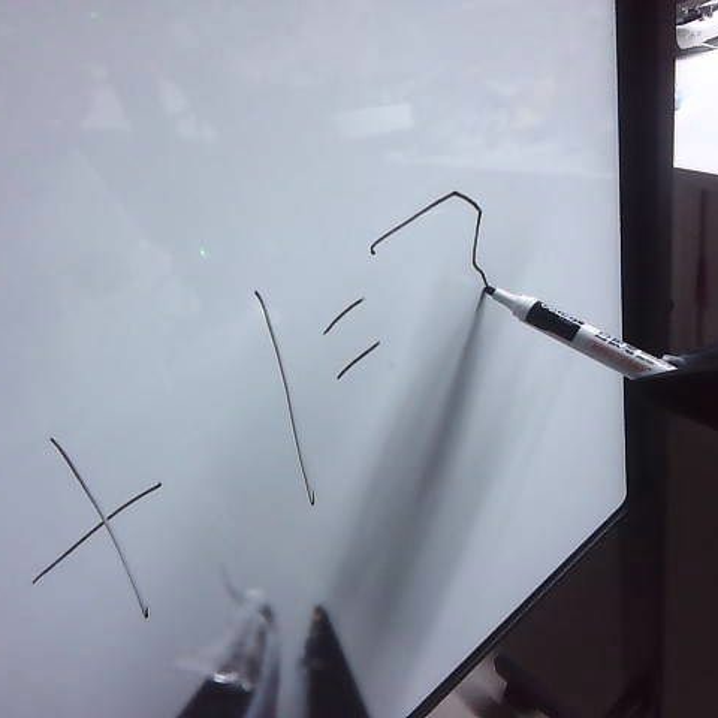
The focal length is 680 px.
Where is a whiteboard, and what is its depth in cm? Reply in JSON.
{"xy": [94, 172], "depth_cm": 23.9}
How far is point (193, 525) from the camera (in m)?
0.316
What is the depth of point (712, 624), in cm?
117.9
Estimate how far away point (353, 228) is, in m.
0.318
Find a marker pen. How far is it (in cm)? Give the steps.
Position in the image: (633, 362)
Opposite edges: (487, 292), (655, 373)
Size in pixels = sqrt((655 - 487)**2 + (373 - 292)**2) = 187 px
Real size ~ 10.3 cm
Depth = focal length * real size / size in pixels = 680 * 10.3 / 187 = 37.5 cm
